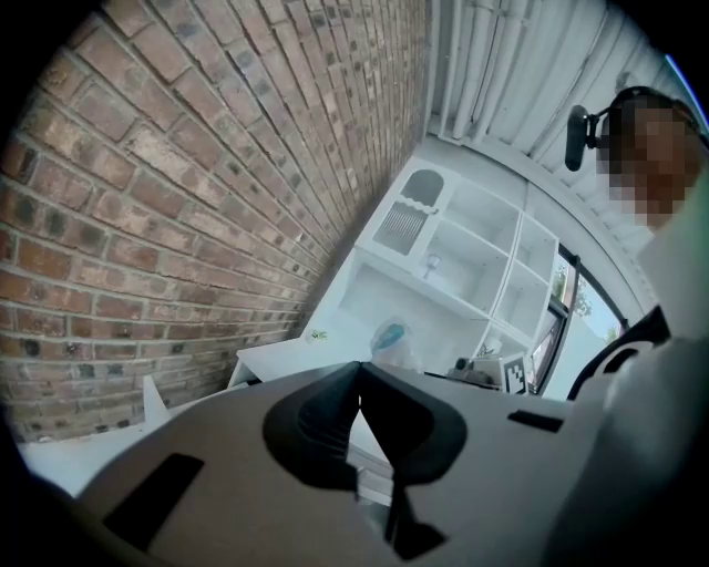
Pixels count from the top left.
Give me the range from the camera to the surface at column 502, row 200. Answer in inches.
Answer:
26.8in or so.
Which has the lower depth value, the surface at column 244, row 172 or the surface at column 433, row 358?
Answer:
The surface at column 244, row 172.
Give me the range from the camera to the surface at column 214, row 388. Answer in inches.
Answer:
It's 19.7in away.
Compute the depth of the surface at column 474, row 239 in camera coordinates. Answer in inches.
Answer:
About 27.7in.
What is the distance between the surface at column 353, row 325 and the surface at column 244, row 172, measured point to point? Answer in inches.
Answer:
Approximately 34.7in.
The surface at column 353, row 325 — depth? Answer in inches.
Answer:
It's about 38.5in away.
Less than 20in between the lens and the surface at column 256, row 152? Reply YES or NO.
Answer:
YES
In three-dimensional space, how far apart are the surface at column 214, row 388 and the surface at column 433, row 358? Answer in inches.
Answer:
Approximately 42.9in.
